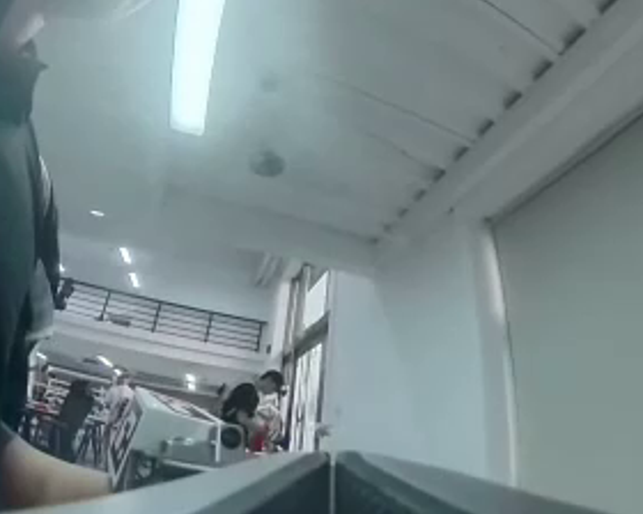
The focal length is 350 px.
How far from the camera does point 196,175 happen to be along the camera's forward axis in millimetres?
2476

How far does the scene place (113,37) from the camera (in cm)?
158.9

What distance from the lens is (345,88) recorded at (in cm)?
180.0

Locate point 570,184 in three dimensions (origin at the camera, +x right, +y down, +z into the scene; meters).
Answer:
(1.311, -0.398, 1.590)

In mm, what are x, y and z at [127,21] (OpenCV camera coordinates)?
(-1016, -1251, 1516)

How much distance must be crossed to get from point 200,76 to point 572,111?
175.1 cm

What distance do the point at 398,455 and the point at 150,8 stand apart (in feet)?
9.836

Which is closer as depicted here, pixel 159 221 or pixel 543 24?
pixel 543 24

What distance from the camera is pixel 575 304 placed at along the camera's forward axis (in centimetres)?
141.8

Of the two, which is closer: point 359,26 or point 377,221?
point 359,26

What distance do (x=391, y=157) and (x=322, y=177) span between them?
0.510 meters

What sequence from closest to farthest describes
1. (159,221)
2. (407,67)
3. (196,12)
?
(196,12), (407,67), (159,221)

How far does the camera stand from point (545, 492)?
122.4 centimetres

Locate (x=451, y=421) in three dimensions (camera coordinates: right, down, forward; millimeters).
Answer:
(720, 904, 1729)

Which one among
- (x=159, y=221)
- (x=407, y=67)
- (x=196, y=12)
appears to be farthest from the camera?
(x=159, y=221)

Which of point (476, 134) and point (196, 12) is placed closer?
point (196, 12)

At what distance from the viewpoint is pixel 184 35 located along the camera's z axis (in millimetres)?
1213

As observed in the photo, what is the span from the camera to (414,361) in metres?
2.222

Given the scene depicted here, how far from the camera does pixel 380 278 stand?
9.968ft

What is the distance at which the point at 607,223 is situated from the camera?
134.4cm

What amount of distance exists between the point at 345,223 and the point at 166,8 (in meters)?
1.982

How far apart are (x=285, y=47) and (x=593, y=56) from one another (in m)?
1.469

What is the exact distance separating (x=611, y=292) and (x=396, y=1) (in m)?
1.613
